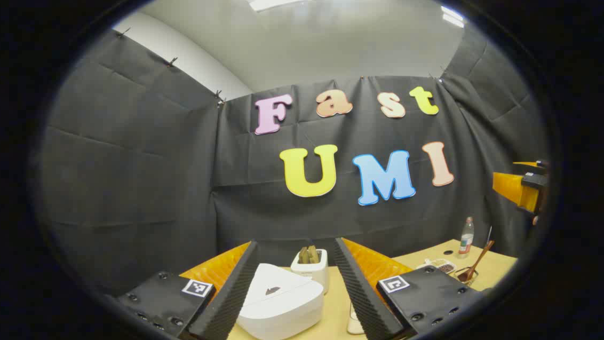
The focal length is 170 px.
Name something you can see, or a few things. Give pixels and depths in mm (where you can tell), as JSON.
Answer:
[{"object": "white rice cooker", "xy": [279, 304]}, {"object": "white toaster", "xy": [310, 269], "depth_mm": 527}, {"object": "small bottle", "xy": [466, 237]}]

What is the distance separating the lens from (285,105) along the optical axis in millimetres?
1215

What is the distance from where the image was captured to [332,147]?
1.014 meters

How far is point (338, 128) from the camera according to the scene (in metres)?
1.047

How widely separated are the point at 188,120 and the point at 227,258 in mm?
1257

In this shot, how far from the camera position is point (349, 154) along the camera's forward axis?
991 millimetres

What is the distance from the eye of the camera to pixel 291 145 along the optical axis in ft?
3.606

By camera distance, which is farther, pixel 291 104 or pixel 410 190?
pixel 291 104

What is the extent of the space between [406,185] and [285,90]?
1199mm

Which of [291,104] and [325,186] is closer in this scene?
[325,186]

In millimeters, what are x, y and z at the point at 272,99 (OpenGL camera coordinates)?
(-235, 652, -1265)

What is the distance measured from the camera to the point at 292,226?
3.108 feet

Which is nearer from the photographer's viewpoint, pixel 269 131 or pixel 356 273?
pixel 356 273

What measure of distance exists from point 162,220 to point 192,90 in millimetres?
1118

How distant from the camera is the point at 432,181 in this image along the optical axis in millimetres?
815

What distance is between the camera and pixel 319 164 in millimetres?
1015

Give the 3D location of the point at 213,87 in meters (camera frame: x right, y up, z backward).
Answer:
(-1.315, 1.405, -2.025)

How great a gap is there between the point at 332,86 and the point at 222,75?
2.199 meters
